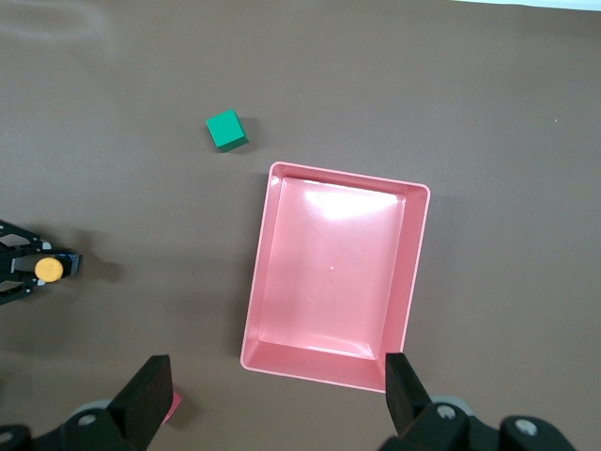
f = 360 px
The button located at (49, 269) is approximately 4.5 cm in width.
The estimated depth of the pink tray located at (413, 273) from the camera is 54.3 cm.
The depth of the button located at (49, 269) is 58.7 cm.
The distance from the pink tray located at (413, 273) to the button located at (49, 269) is 58.1 cm.
